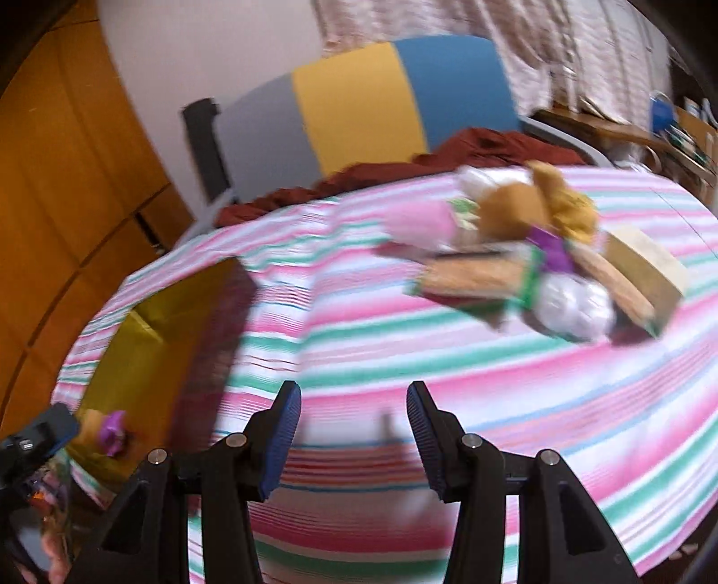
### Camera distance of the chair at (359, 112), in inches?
29.8 inches

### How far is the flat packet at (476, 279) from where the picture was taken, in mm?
192 millimeters

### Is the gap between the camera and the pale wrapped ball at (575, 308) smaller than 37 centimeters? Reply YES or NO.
YES

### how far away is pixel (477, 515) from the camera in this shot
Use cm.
4.8 centimeters

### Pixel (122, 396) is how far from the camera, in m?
0.294 meters

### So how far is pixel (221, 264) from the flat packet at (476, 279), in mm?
282 millimeters

